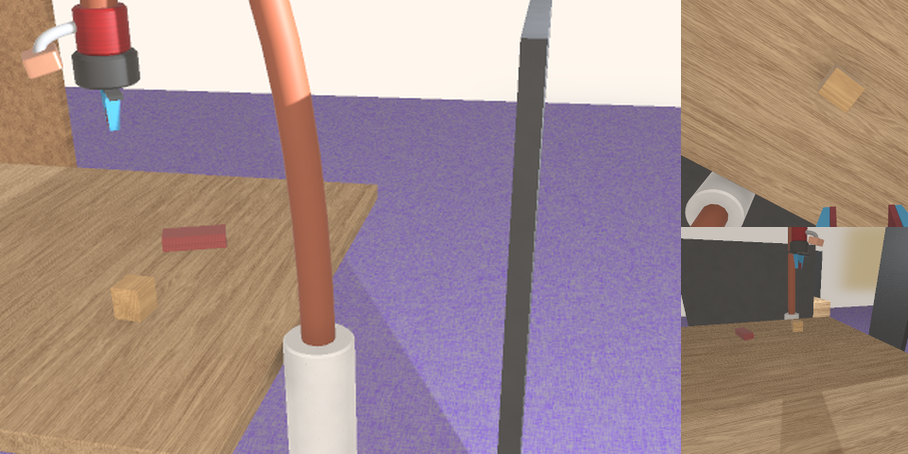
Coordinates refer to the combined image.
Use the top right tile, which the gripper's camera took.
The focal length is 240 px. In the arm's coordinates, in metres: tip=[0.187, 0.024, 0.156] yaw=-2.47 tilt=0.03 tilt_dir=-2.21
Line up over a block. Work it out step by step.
Block: at (840, 88)
Going straight down, the gripper lands at: (834, 91)
Offset right in the picture ≈ 0.008 m
Offset up in the picture ≈ 0.004 m
Picture right, in the arm's axes = (cos(yaw), sin(yaw)) = (cos(-2.47), sin(-2.47)) = (-0.783, -0.622)
Picture up, in the arm's axes = (-sin(yaw), cos(yaw)) = (0.622, -0.783)
Move = offset right × picture right + offset up × picture up = 0.008 × (-0.783, -0.622) + 0.004 × (0.622, -0.783) = (-0.004, -0.008) m
Goal = tip + move = (0.187, 0.024) + (-0.004, -0.008) = (0.183, 0.016) m
Length of the move = √((-0.004)² + (-0.008)²) = 0.009 m
Lined up to begin with (within 0.02 m)? 0.009 < 0.02, so yes
